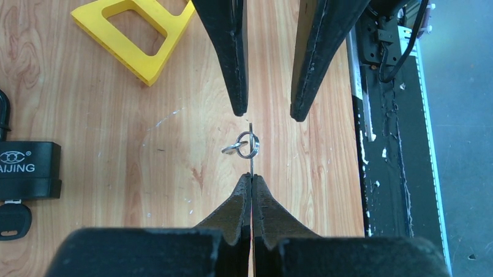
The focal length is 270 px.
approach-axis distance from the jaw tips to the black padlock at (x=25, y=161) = 44 mm.
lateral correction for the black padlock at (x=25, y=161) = Left.
